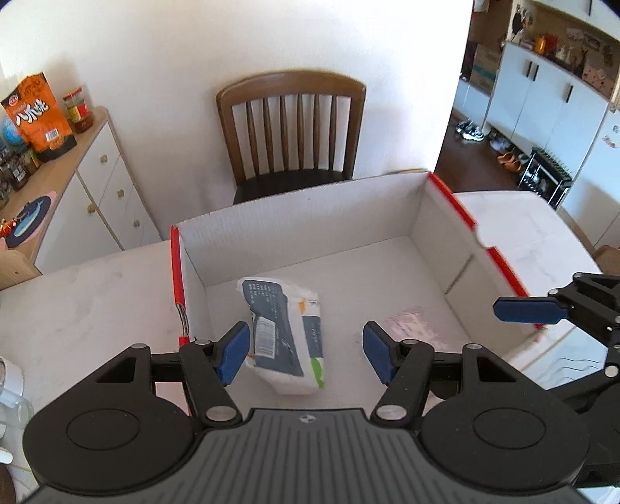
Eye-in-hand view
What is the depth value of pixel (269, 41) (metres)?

0.672 metres

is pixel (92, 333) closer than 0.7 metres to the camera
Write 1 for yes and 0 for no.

1

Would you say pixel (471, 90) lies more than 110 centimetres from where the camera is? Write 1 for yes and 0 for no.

1

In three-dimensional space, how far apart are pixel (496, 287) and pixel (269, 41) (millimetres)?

845 millimetres

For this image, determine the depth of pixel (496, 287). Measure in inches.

8.9 inches

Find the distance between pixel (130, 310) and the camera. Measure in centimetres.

30.6 centimetres

